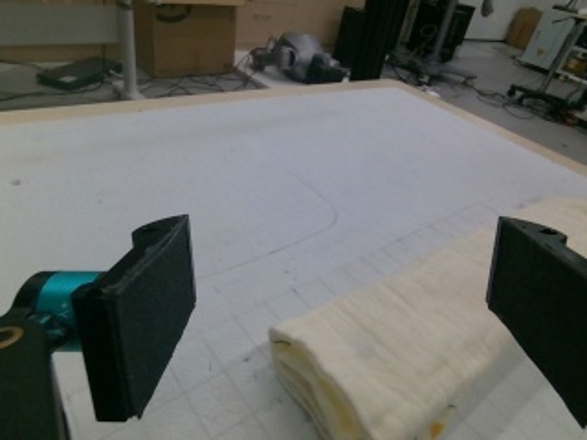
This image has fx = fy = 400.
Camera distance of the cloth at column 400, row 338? Approximately 0.175 m.
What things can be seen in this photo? There is a gripper, a pale cloth on a white table, a cardboard box, cables and some equipment in the background.
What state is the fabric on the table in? Folded
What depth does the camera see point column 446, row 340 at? Looks like 0.178 m.
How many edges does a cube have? Twelve edges
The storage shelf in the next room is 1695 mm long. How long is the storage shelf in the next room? 1695 mm
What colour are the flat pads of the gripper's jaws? The gripper's pads are black.
